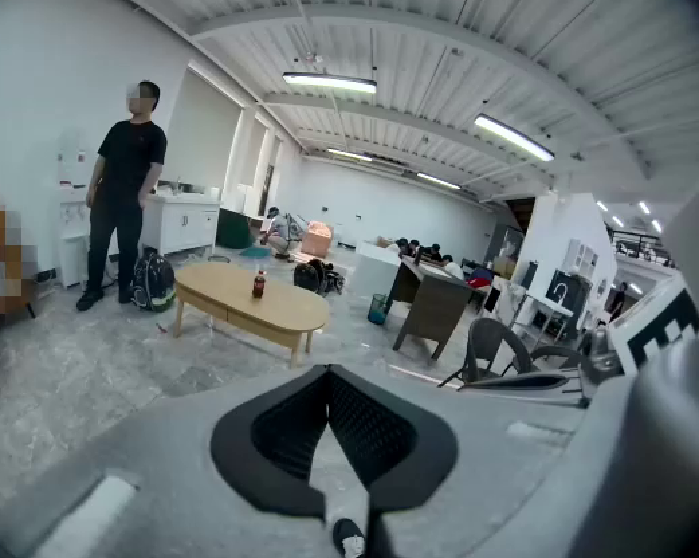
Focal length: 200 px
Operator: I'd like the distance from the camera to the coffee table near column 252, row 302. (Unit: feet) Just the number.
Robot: 3.3
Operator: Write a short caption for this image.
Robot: A gripper's fisheye view of a busy open room with a light wooden table.
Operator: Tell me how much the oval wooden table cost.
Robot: The photo doesn't show what the table cost, so I can't tell.
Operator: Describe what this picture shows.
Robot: A wide-angle view from a gripper shows a large, bright room with a person in dark clothes standing at the left, an oval wooden table with a bottle on it, backpacks on the floor, dark chairs at the right, and several people farther back.
